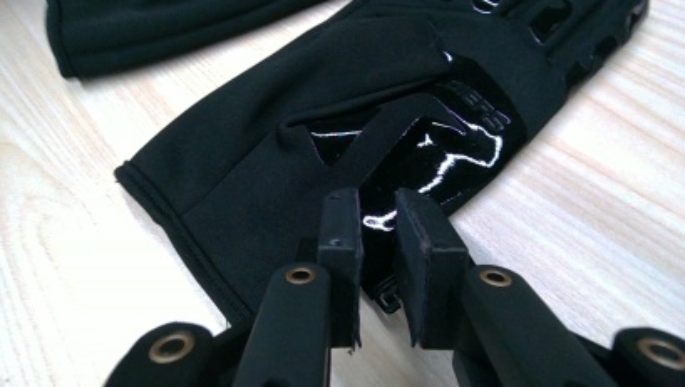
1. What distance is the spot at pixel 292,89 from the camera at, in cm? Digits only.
13.9
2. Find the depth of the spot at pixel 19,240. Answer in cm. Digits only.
13.5
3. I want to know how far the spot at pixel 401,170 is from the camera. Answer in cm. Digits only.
11.0
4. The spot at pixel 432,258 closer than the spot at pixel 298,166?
Yep
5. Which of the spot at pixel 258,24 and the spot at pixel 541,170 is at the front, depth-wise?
spot at pixel 541,170
